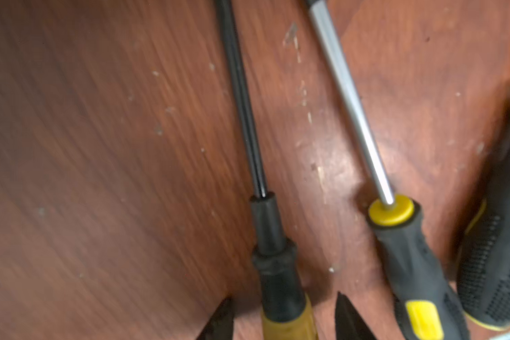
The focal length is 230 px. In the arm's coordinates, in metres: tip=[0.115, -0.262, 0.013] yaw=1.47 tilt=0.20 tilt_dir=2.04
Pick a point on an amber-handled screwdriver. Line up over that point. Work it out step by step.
Amber-handled screwdriver: at (289, 338)
Going straight down, the gripper lands at: (288, 299)
Gap right in the image ≈ -0.002 m
Gap up in the image ≈ -0.001 m
Image right, in the arm's axes = (cos(yaw), sin(yaw)) = (cos(1.47), sin(1.47)) = (0.101, 0.995)
Image up, in the arm's axes = (-sin(yaw), cos(yaw)) = (-0.995, 0.101)
Move = gap right * image right + gap up * image up = -0.002 * (0.101, 0.995) + (-0.001) * (-0.995, 0.101) = (0.001, -0.002) m
New position = tip + move = (0.115, -0.262) + (0.001, -0.002) = (0.116, -0.264) m
Length of the move = sqrt(0.001^2 + (-0.002)^2) = 0.002 m
Lined up before the move (within 0.02 m)? 0.002 < 0.02, so yes
